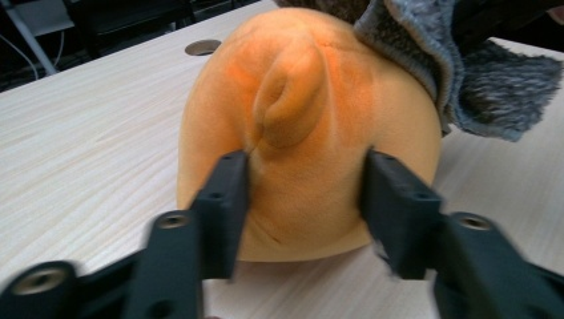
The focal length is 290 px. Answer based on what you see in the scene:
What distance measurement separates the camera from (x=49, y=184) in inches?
8.47

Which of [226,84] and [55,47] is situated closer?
[226,84]

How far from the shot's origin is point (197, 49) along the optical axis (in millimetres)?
382

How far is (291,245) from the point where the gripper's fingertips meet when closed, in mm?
26

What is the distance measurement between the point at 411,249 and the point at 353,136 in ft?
0.131

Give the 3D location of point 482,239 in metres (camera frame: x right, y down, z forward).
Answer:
(0.043, 0.017, 0.062)

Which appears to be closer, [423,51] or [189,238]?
[189,238]

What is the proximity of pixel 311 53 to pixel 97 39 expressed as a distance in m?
1.291

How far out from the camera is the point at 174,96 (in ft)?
0.963

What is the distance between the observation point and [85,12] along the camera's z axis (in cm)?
116.8

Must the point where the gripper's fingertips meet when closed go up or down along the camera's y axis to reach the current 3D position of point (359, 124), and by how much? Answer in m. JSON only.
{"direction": "up", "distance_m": 0.020}

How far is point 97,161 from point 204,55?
197 millimetres

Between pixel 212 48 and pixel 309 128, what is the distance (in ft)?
1.108

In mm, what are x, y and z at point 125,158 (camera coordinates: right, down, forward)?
(-126, -1, 231)

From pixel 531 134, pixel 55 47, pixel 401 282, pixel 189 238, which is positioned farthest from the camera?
pixel 55 47

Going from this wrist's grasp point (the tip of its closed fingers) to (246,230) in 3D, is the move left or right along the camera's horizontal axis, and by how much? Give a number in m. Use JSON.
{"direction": "left", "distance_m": 0.022}

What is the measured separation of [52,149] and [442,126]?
294 millimetres

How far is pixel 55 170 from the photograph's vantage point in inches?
8.88

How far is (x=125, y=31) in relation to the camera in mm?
1108

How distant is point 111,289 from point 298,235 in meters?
0.060

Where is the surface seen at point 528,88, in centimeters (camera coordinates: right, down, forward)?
(10.4, -3.0, 12.1)

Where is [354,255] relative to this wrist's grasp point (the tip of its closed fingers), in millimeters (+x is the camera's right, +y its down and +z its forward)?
(32, 48, 52)

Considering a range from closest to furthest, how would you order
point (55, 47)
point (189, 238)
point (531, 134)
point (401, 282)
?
point (189, 238), point (401, 282), point (531, 134), point (55, 47)

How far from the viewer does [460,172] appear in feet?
0.677

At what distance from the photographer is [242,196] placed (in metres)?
0.090

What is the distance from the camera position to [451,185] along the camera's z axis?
0.651 ft

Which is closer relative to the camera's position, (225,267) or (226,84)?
(225,267)
